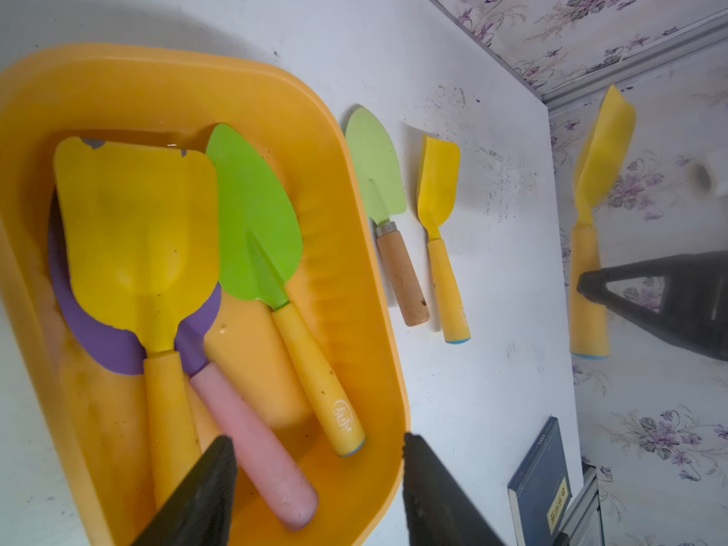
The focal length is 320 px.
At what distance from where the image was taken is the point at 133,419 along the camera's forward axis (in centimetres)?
15.5

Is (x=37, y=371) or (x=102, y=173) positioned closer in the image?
(x=37, y=371)

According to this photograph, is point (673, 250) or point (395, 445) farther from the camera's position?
point (673, 250)

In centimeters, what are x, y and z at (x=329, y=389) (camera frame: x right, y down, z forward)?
(-2.4, 7.2, 21.4)

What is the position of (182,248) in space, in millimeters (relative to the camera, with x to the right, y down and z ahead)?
(-102, -13, 169)

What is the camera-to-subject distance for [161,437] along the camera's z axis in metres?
0.148

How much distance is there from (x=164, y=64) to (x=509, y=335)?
0.501 m

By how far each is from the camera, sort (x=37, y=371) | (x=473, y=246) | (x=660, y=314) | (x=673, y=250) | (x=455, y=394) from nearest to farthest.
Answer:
(x=37, y=371), (x=660, y=314), (x=455, y=394), (x=473, y=246), (x=673, y=250)

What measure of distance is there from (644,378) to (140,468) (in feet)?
2.785

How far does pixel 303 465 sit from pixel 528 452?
420 millimetres

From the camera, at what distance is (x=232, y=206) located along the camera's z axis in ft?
0.636

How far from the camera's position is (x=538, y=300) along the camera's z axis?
587 millimetres

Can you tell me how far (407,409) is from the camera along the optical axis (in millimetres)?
216

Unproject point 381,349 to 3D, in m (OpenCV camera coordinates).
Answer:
(0.010, 0.047, 0.214)

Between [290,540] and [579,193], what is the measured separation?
12.56 inches

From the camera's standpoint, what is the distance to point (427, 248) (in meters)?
0.363

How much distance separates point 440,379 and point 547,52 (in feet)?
1.974

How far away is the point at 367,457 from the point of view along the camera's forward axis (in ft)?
0.713

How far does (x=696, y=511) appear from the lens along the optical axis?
65.5cm

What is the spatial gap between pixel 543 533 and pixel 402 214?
49.2cm

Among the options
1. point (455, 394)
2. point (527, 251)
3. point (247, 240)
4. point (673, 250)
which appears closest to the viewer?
point (247, 240)

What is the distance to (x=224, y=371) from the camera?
0.193 metres

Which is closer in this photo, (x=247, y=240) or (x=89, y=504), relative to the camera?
(x=89, y=504)
